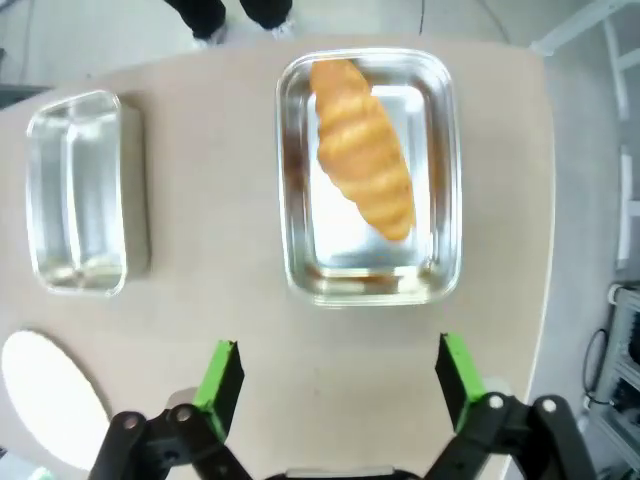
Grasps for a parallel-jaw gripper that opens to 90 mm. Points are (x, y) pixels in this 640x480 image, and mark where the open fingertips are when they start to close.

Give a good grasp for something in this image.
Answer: [[312, 172], [419, 170]]

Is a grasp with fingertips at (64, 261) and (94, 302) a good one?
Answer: No

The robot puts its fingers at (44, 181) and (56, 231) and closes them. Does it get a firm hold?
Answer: No

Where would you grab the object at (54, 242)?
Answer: [[78, 255], [79, 306]]

